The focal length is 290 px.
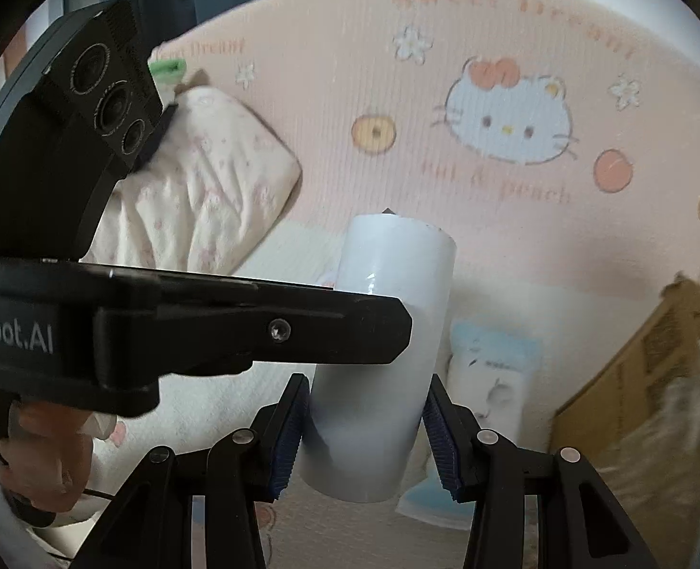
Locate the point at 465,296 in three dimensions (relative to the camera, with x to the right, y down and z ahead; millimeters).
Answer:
(123, 12, 296)

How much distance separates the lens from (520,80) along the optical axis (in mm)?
271

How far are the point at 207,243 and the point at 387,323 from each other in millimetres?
384

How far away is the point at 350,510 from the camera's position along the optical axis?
0.175 m

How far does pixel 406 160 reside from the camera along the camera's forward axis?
1.131ft

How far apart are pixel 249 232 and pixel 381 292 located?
1.198 ft

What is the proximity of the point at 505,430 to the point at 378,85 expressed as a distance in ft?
1.307

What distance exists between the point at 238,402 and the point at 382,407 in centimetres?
20.6

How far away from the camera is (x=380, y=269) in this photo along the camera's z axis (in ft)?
0.319

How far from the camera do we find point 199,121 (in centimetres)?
41.9

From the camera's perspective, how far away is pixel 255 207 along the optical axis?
1.402 ft

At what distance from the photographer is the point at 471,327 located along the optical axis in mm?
271

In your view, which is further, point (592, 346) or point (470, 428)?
point (592, 346)

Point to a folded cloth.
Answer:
(203,181)

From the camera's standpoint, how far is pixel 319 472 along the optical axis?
0.095 m

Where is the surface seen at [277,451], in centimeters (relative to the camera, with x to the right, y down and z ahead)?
(-2.1, 4.7, 7.2)

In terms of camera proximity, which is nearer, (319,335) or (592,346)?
(319,335)

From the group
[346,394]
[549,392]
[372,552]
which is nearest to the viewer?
[346,394]
